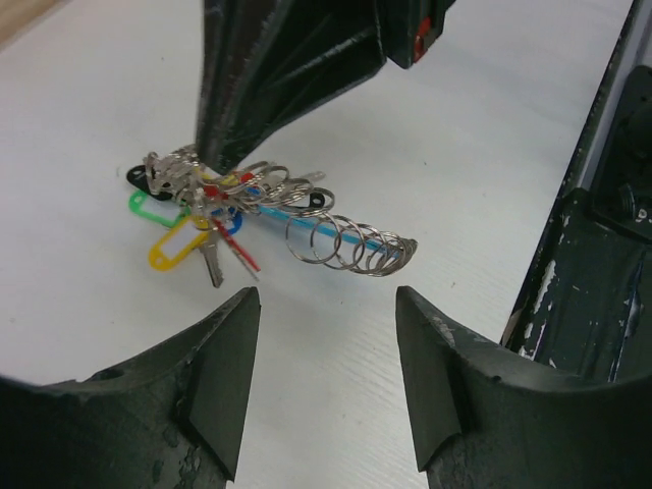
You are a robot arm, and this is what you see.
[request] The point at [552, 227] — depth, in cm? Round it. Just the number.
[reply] 31
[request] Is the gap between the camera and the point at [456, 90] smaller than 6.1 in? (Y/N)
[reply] N
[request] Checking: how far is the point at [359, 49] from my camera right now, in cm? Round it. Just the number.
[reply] 15
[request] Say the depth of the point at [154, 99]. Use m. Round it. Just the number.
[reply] 0.34
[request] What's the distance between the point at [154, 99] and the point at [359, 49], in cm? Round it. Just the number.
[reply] 25
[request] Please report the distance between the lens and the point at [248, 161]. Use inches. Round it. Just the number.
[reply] 12
